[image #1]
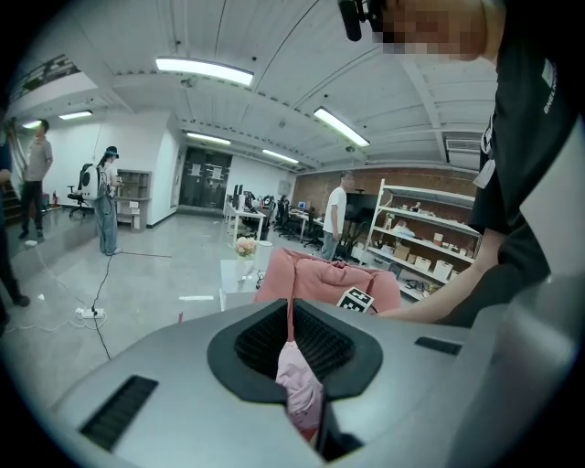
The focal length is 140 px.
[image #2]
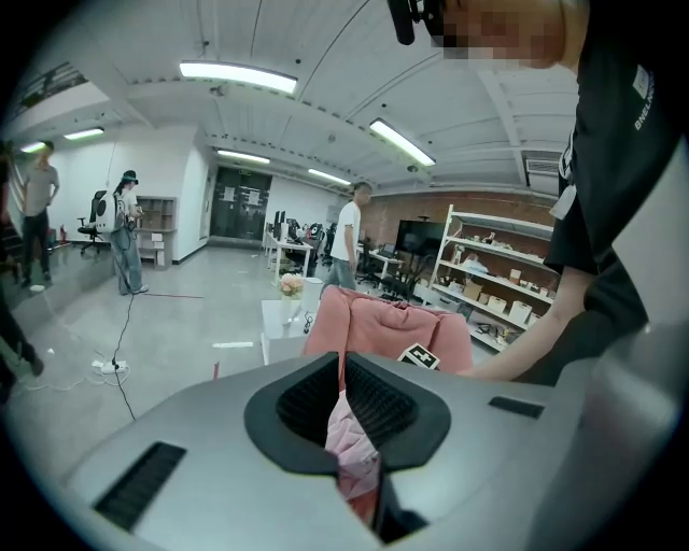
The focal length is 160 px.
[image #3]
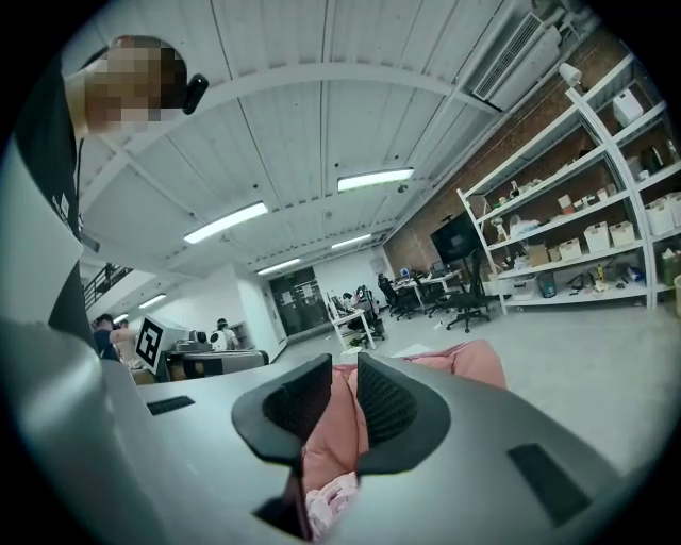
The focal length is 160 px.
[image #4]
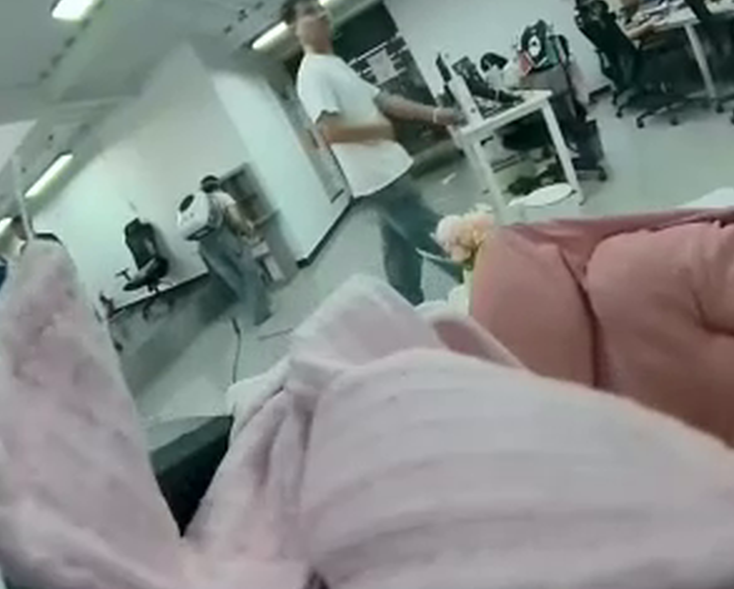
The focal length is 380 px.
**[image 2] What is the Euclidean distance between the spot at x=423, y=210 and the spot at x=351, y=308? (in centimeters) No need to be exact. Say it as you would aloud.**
Four hundred eleven centimetres

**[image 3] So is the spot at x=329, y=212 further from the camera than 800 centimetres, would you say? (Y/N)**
N

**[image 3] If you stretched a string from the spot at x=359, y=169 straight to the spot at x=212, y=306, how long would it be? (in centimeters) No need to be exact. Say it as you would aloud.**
Four hundred seventy-one centimetres

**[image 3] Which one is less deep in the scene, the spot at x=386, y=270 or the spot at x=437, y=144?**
The spot at x=437, y=144

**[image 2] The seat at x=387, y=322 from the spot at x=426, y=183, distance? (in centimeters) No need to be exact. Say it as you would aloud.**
Four hundred twenty-eight centimetres

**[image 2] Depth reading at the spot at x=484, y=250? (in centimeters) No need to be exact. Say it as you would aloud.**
Two hundred thirty-five centimetres

